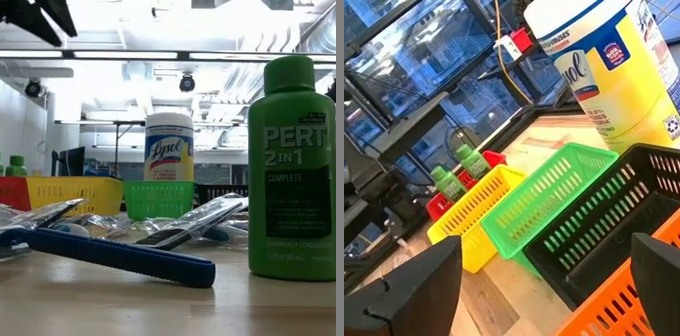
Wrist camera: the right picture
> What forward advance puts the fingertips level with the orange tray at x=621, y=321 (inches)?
about 3 inches
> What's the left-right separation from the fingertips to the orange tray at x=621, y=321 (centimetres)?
right 6 centimetres
